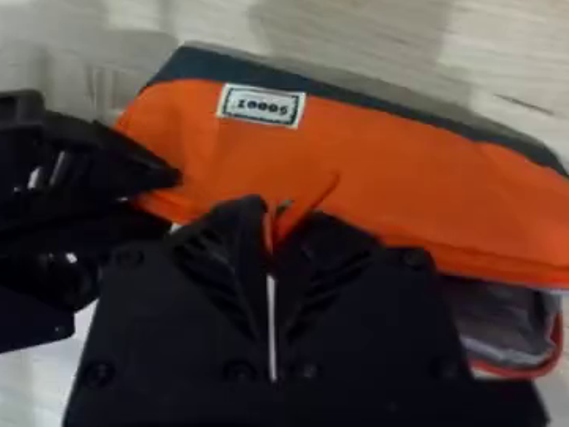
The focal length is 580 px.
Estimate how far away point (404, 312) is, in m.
0.14
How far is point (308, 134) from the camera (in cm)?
24.7
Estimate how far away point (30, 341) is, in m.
0.21
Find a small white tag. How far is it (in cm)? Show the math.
Pixel: (257, 104)
Endpoints: (220, 99), (301, 111)
Span in the image = sqrt((301 - 220)^2 + (111 - 99)^2) = 82 px
True span ≈ 3.7 cm
Depth = focal length * true span / span in the image = 580 * 3.7 / 82 = 26.2 cm
